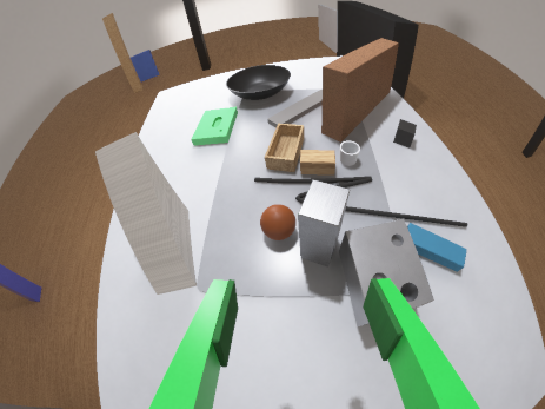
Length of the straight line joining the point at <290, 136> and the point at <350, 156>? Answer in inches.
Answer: 5 inches.
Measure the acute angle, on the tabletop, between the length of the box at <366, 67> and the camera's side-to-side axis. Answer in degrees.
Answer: 48°.
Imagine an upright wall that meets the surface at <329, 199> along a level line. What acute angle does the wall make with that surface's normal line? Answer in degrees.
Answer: 0°.
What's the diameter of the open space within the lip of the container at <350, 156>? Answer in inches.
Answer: 1 inch.
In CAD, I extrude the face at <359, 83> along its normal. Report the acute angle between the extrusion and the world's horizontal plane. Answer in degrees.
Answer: 0°.
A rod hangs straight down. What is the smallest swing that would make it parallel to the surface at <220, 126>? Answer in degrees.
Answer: 83°.
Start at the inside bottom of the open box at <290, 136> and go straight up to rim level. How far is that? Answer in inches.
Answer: 1 inch.
